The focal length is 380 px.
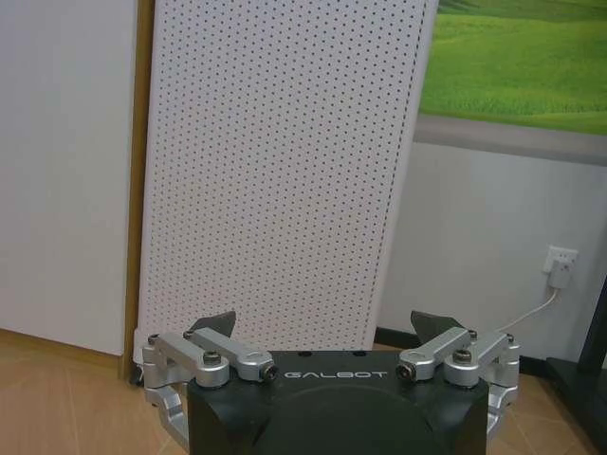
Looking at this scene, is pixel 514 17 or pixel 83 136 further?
pixel 514 17

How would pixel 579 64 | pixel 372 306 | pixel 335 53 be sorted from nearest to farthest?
pixel 335 53, pixel 372 306, pixel 579 64

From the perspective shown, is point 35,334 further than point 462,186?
No

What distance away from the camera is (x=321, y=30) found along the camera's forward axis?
0.693 meters

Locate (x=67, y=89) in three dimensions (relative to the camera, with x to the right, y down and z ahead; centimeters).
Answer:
(-49.9, -30.4, 78.6)

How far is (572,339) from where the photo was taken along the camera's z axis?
1.180 meters

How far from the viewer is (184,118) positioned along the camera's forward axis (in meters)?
0.771

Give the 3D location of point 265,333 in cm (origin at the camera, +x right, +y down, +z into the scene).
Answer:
(-8.6, 22.3, 83.0)

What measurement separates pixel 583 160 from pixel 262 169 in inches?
37.85

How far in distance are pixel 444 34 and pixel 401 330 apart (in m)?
0.941

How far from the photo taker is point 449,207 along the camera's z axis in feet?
3.853

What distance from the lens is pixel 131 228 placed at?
2.738 ft

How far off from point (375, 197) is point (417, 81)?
0.745ft

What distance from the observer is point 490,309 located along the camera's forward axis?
1210mm

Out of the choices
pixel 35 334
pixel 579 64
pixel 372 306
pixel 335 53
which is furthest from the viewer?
pixel 579 64

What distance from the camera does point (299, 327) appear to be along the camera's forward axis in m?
0.812

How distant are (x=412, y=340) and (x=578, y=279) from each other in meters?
0.545

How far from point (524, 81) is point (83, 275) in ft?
4.216

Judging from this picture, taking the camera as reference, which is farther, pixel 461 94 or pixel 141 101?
pixel 461 94

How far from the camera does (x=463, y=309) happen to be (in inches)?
48.30

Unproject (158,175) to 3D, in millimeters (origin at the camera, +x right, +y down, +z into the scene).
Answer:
(-313, -123, 806)

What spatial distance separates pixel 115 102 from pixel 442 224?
0.964 m

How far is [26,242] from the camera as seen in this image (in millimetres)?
873
